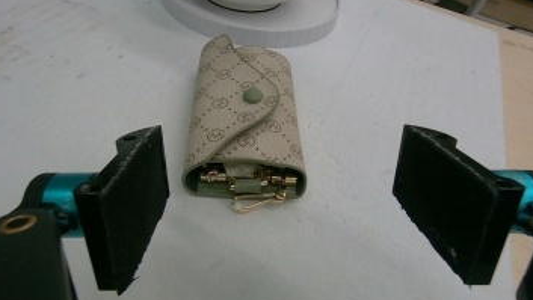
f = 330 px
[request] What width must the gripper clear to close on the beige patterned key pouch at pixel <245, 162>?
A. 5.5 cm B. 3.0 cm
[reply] A. 5.5 cm
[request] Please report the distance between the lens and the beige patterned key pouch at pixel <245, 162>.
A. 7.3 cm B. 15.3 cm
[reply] B. 15.3 cm
